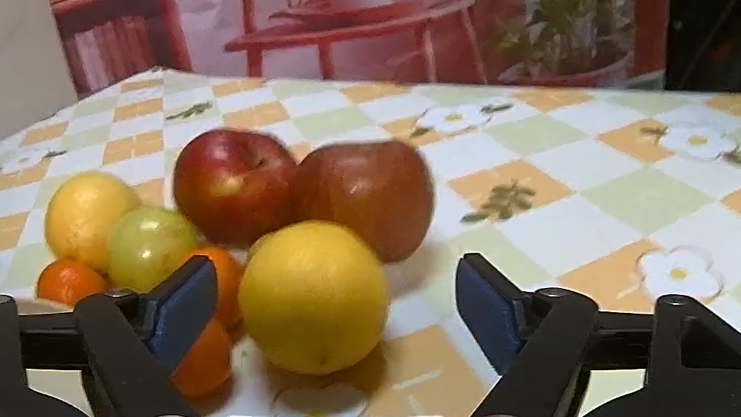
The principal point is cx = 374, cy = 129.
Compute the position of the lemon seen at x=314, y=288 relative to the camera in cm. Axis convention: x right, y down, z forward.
[-0.7, 5.2, 18.3]
